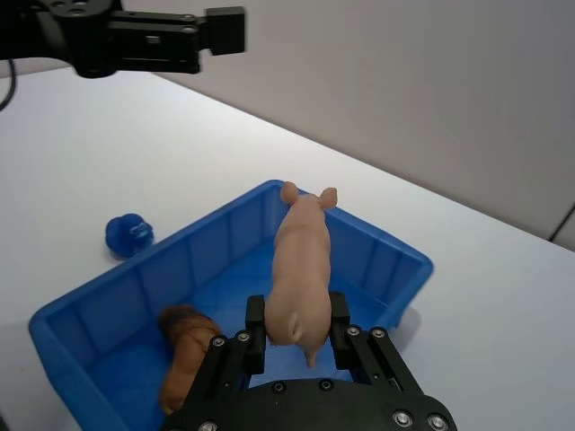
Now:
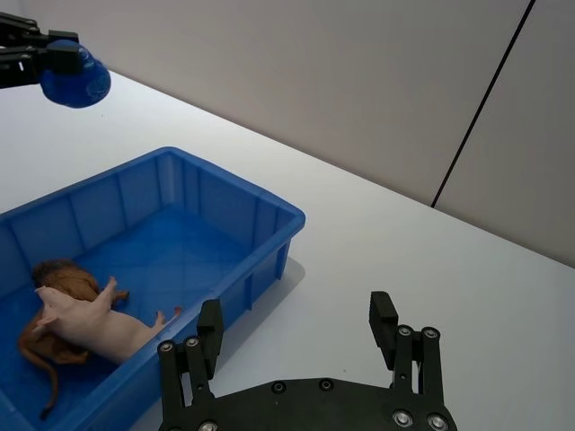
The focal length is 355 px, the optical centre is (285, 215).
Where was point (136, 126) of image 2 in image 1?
[225, 149]
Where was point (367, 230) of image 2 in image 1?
[482, 269]
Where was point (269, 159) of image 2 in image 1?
[362, 184]
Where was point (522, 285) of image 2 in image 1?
out of view
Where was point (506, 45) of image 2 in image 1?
out of view
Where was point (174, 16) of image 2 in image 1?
[263, 37]
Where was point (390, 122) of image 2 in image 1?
[504, 147]
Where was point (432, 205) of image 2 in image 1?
[551, 238]
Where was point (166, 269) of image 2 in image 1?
hidden
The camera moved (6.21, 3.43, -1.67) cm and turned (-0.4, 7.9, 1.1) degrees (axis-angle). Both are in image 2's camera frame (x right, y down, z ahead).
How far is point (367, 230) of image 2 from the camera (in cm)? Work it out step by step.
Match in image 1: (482, 269)
Lens distortion: small
Without the rotation = (482, 269) rotated by (0.4, -7.9, -1.1) degrees = (423, 260)
Shift in x = 423 − 367 = 56 px
Pixels from centre = 423 − 285 = 138 px
Depth = (focal length × move right − pixels from centre × move ahead) / shift = (355 × 6.21 − 138 × (-1.67)) / 56 = (2204.55 − (-230.46)) / 56 = 2435.01 / 56 = 43.5 cm
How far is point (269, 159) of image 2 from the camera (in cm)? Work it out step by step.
Match in image 1: (362, 184)
Lens distortion: small
Without the rotation = (362, 184) rotated by (0.4, -7.9, -1.1) degrees = (311, 181)
Shift in x = 311 − 269 = 42 px
Pixels from centre = 311 − 285 = 26 px
Depth = (focal length × move right − pixels from centre × move ahead) / shift = (355 × 6.21 − 26 × (-1.67)) / 42 = (2204.55 − (-43.42)) / 42 = 2247.97 / 42 = 53.5 cm
